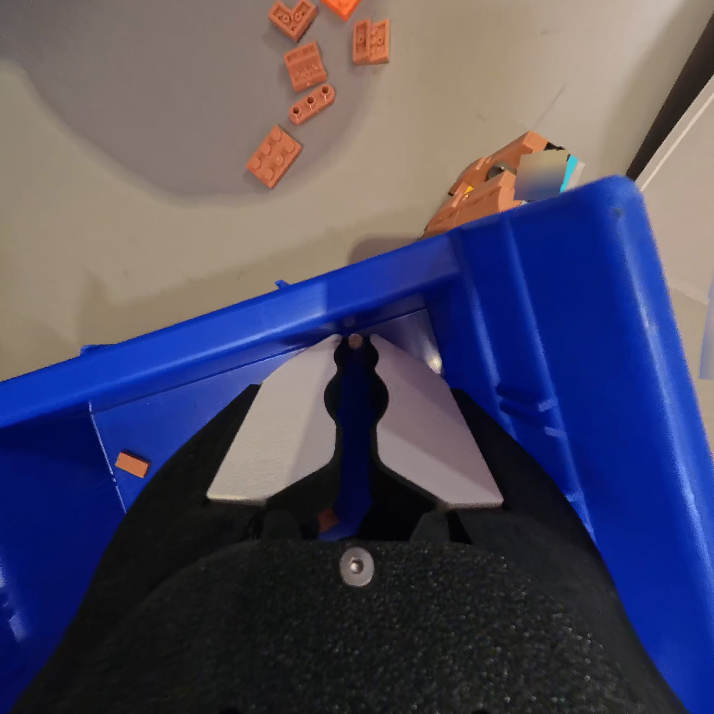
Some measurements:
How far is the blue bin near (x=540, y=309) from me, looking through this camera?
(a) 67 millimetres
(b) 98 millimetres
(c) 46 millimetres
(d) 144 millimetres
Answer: a
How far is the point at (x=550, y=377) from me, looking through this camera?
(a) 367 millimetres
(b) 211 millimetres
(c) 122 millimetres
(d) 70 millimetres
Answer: d
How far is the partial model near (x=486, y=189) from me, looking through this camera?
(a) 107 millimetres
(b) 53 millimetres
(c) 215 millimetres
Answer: a
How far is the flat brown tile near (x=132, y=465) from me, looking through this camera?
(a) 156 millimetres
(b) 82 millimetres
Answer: a
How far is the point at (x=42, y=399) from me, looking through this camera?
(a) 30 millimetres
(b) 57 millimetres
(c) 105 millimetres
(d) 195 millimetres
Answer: c
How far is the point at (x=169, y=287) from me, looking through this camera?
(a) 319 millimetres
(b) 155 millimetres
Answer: b
